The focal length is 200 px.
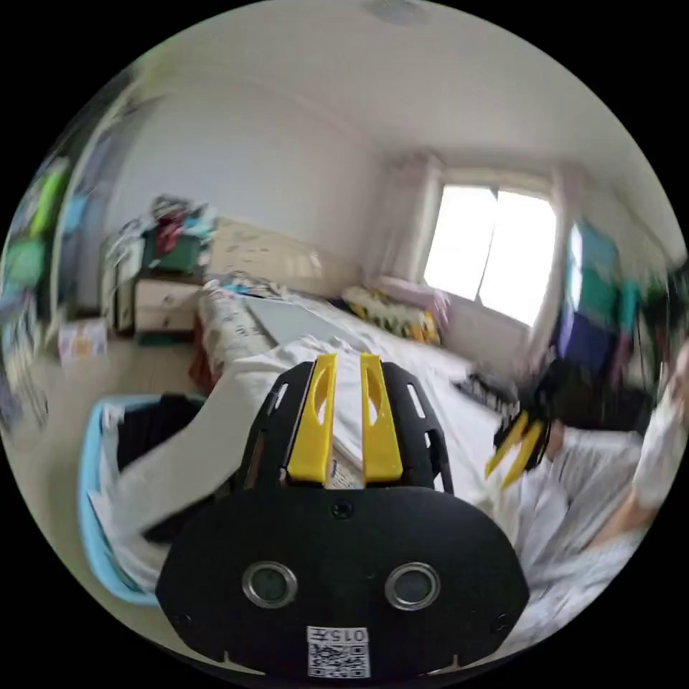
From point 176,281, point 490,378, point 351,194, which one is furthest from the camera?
point 351,194

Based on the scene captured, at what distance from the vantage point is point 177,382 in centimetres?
123.1

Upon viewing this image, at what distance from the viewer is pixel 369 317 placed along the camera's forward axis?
8.349 ft

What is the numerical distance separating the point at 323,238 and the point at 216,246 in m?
1.64

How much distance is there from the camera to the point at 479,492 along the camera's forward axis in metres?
0.34

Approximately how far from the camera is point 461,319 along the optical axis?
2569 millimetres

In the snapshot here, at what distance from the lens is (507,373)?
6.807 ft

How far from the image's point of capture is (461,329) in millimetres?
2579

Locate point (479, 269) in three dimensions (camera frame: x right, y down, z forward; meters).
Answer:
(2.032, -1.244, 2.551)

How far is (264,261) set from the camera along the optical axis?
2482 millimetres

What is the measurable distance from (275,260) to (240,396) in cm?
260.6

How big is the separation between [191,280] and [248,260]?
90.3 cm

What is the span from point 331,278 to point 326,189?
4.917ft

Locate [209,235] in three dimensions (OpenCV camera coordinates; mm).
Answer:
(-1479, -1244, 1669)

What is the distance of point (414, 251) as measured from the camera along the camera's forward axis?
2.90 metres

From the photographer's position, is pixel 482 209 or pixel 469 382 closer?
pixel 469 382

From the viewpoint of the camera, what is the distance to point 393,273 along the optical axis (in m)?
3.19

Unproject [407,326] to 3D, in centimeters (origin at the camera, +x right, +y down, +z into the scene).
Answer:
(69.0, -28.3, 223.1)

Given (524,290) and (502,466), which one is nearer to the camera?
(502,466)

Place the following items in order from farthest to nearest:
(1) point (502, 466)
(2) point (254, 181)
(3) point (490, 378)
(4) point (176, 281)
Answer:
(2) point (254, 181)
(4) point (176, 281)
(3) point (490, 378)
(1) point (502, 466)

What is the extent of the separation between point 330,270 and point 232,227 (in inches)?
67.60

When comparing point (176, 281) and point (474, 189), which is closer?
point (176, 281)

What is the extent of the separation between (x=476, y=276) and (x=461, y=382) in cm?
239.5
